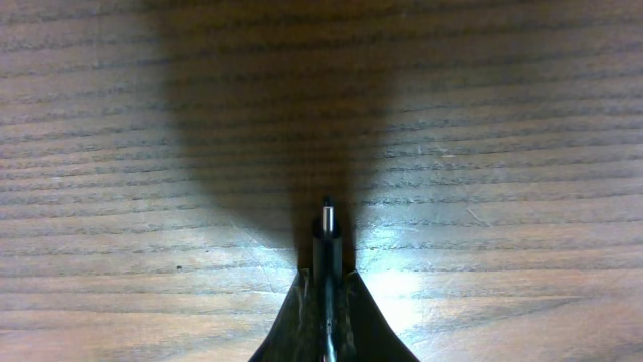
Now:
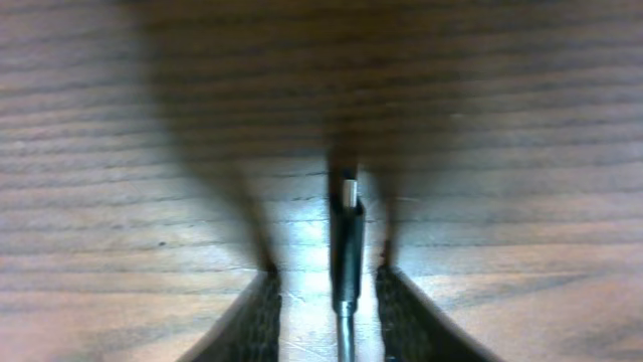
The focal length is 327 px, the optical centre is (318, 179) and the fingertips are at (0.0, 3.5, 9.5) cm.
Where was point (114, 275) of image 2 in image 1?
[132, 295]
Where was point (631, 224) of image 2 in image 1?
[616, 252]
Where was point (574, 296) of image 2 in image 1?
[565, 318]
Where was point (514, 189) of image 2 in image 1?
[504, 219]
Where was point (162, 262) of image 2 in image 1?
[177, 284]
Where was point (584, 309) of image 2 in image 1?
[576, 330]
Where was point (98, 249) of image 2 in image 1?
[119, 272]
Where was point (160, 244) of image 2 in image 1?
[176, 268]
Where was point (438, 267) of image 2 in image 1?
[436, 291]
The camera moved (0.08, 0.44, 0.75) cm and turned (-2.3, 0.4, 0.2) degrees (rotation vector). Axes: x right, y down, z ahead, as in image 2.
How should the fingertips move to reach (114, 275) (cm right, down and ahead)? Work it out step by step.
Same point in image 1: (132, 295)
Lens distortion: small
With the camera's turn undone = (132, 295) rotated by (2.3, -0.4, -0.2) degrees = (132, 281)
Shift in x = 132 - 114 = 18 px
Pixels from centre = 132 - 318 = -186 px
Depth = (focal length * move right - pixels from centre * move ahead) / shift = (327 * 0.08 - (-186) * 0.75) / 18 = (26.16 - (-139.5)) / 18 = 165.66 / 18 = 9.2 cm
Right of the camera = (x - centre x) * depth / focal length = (114 - 318) * 9.2 / 327 = -5.7 cm
Down from the camera = (y - centre y) * depth / focal length = (275 - 179) * 9.2 / 327 = 2.7 cm
From the fingertips = (right, down, depth) - fingertips = (-5.7, 2.7, 9.2) - (0.0, 3.5, 9.5) = (-5.7, -0.8, -0.3) cm
Between the fingers? no
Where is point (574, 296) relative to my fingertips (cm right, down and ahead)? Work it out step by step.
Same point in image 1: (565, 318)
Lens distortion: small
With the camera's turn undone = (565, 318) rotated by (2.3, -0.4, -0.2) degrees = (558, 301)
Shift in x = 558 - 574 = -16 px
Pixels from centre = 558 - 318 = 240 px
Depth = (focal length * move right - pixels from centre * move ahead) / shift = (327 * 0.08 - 240 * 0.75) / (-16) = (26.16 - 180) / (-16) = -153.84 / (-16) = 9.6 cm
Right of the camera = (x - centre x) * depth / focal length = (574 - 318) * 9.6 / 327 = 7.5 cm
Down from the camera = (y - centre y) * depth / focal length = (296 - 179) * 9.6 / 327 = 3.4 cm
From the fingertips = (right, down, depth) - fingertips = (7.5, 3.4, 9.6) - (0.0, 3.5, 9.5) = (7.5, -0.1, 0.1) cm
Between the fingers? no
